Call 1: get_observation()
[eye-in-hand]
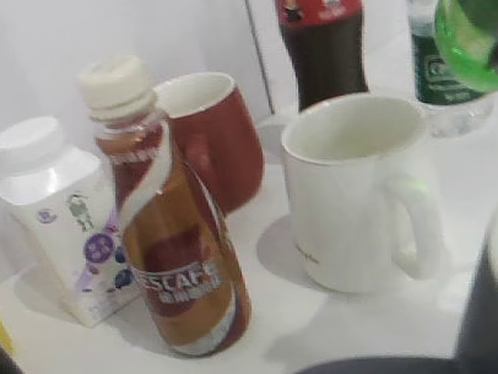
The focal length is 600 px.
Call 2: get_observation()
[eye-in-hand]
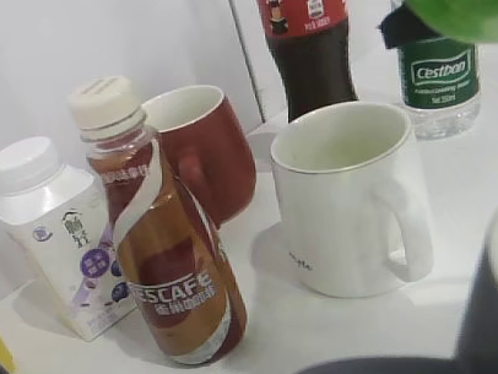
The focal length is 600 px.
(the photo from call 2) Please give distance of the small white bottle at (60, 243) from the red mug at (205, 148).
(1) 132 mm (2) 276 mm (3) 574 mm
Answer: 1
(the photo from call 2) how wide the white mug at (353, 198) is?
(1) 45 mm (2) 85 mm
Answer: 2
